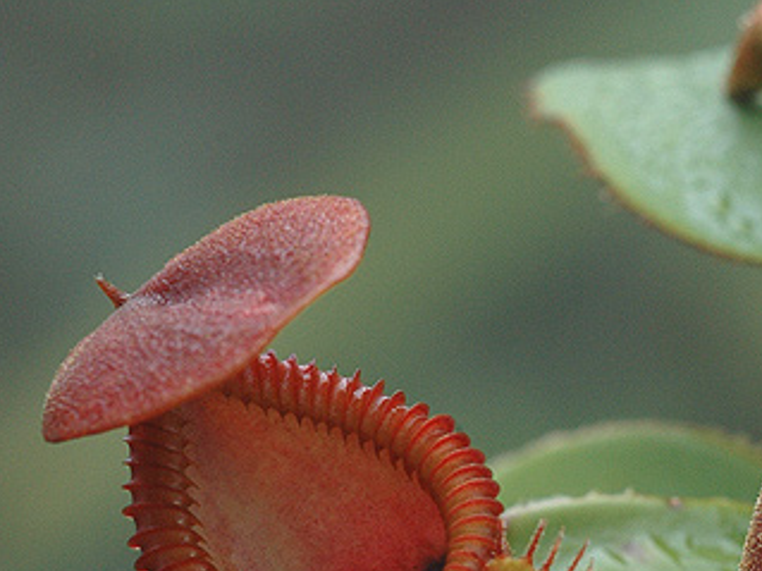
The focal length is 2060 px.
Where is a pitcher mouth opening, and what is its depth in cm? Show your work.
Position in the image: (309, 517)
Edge pixels: (132, 498), (500, 536)
Span in pixels = sqrt((500 - 132)**2 + (536 - 498)**2) = 370 px
Physical span ~ 3.2 cm
Distance from the camera = focal length * physical span / span in pixels = 2060 * 3.2 / 370 = 17.8 cm
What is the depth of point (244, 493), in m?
0.177
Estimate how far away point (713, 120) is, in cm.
26.6
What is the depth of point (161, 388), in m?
0.159
